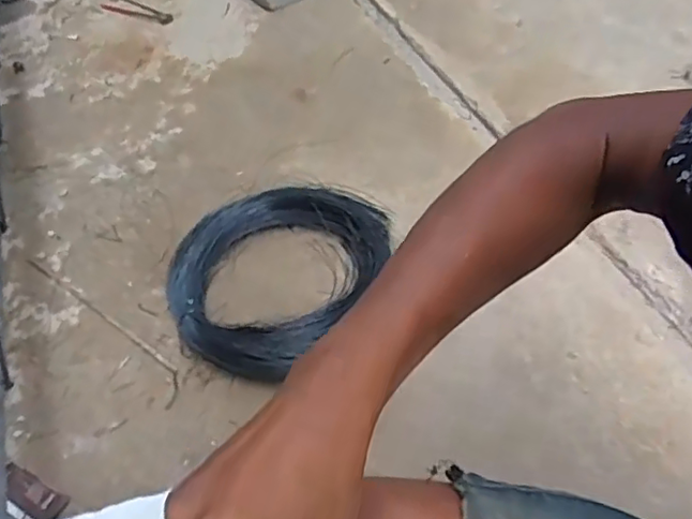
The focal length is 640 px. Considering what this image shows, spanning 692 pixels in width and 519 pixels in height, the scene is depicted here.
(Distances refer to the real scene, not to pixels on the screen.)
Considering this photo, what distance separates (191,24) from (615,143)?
1230 mm

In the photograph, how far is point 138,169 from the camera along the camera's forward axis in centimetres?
111.8

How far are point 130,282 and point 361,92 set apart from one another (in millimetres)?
534

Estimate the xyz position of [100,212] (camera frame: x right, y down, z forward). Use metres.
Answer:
(-0.393, -0.075, 1.032)

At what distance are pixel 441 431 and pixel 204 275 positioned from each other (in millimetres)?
392

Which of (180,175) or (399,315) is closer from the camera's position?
(399,315)

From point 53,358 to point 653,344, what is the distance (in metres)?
0.78

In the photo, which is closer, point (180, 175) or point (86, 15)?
point (180, 175)

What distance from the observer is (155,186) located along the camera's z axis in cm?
106.8

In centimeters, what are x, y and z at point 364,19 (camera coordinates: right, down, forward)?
(3.9, -50.3, 135.5)

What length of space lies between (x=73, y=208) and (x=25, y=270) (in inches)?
5.12

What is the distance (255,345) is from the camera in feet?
2.56

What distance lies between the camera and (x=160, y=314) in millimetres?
895

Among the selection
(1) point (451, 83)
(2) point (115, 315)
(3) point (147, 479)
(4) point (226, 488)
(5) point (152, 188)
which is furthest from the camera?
(1) point (451, 83)

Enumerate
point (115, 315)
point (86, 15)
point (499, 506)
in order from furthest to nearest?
point (86, 15)
point (115, 315)
point (499, 506)

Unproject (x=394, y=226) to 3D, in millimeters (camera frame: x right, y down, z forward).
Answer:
(72, -48, 951)

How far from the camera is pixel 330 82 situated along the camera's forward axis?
3.875 ft

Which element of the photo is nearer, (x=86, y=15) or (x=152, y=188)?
(x=152, y=188)

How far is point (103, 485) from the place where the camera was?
72.8 cm

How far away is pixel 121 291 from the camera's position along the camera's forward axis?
3.076 ft

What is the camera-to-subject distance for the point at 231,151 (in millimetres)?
1108

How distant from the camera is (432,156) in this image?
1071 millimetres

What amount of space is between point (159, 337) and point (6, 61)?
839mm
